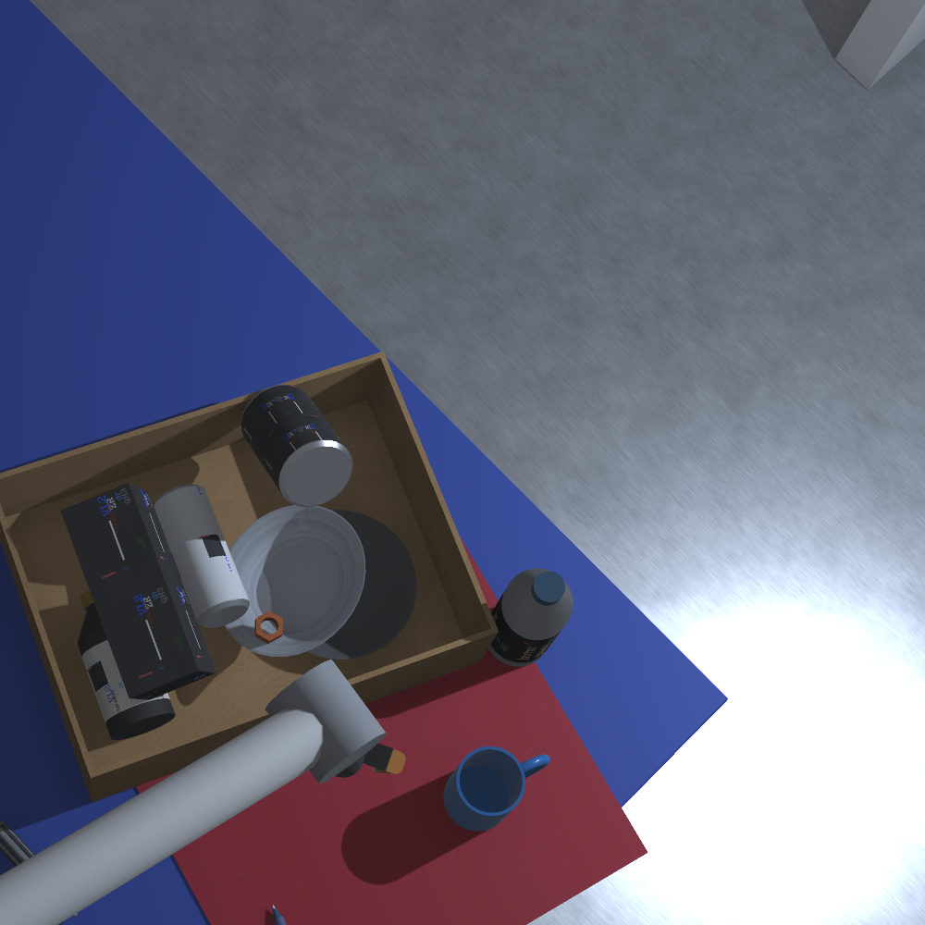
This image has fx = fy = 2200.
Tell me how far into the scene the can at (202, 556) sits, measured from the camera. Don't use digits.
Answer:
two hundred nine centimetres
How far apart are the bottle at (530, 616) and pixel (418, 500) in real space, point to point? Don't use digits.
Answer:
nineteen centimetres
For this image, is the bottle at (530, 616) less than 84 centimetres away from the camera?
Answer:
no
Tell me: pixel (427, 373) or pixel (418, 500), which is nearer the camera?
Answer:
pixel (418, 500)
